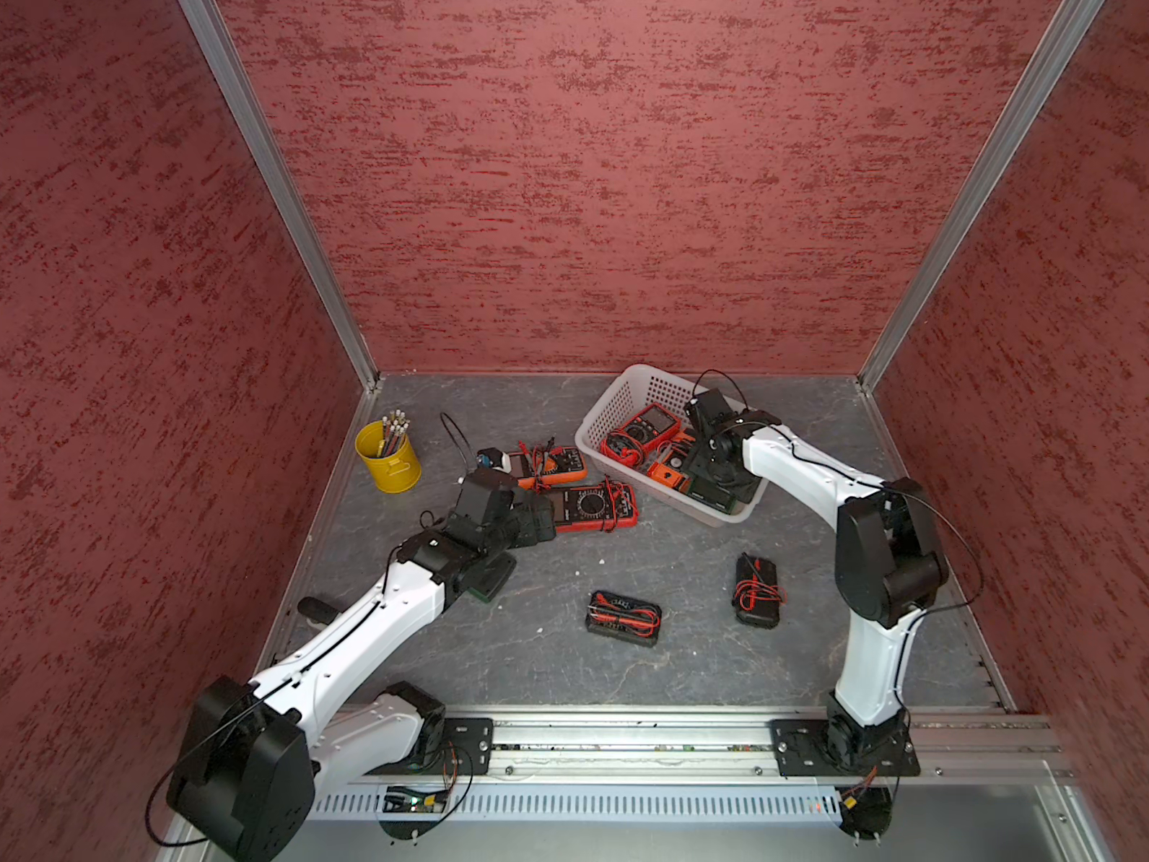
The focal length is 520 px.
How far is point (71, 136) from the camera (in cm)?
55.8
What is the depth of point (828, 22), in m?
0.73
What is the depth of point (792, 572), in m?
0.93
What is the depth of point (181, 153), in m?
0.71
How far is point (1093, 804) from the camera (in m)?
0.71
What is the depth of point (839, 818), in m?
0.71
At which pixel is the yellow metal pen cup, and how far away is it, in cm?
(398, 472), 97.2 cm
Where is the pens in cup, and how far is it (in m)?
(395, 423), 0.912 m
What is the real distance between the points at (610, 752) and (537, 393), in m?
0.72
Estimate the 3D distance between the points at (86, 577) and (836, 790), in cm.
97.5
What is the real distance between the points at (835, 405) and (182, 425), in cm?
120.8
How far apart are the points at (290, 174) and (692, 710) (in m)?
1.10
